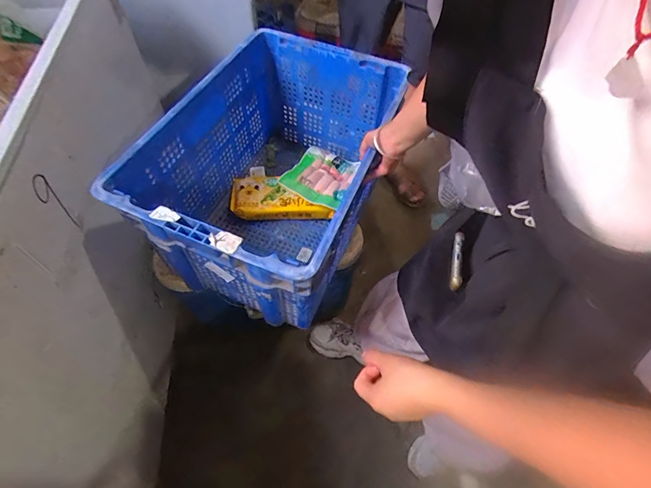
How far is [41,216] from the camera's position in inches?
21.90

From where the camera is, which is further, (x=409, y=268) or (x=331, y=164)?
(x=331, y=164)

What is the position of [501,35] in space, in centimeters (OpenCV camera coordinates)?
(9.8, -11.7, 20.3)

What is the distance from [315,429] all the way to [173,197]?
767mm

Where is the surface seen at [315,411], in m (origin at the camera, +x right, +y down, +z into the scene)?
(-0.029, 0.498, 1.083)

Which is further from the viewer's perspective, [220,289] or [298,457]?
[298,457]

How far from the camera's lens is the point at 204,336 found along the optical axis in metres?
1.083

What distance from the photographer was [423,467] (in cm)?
94.9

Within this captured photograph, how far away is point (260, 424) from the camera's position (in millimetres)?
1082

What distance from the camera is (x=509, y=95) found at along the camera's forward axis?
0.224 metres

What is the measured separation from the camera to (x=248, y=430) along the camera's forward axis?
107.5cm

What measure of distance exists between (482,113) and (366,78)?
0.685 m

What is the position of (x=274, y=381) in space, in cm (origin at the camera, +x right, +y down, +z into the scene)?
(-15.3, 41.6, 110.7)

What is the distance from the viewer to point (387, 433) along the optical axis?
101.9cm

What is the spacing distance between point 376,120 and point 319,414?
2.771 feet

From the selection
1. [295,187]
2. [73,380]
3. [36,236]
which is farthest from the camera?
[295,187]

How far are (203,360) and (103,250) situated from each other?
0.487 m

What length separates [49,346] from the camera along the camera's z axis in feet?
1.831

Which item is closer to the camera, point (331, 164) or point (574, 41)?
point (574, 41)

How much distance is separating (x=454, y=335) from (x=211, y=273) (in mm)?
463

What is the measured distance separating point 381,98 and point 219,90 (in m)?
0.375

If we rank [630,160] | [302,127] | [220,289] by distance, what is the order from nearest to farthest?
[630,160] → [220,289] → [302,127]

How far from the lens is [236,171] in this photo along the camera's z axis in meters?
0.996
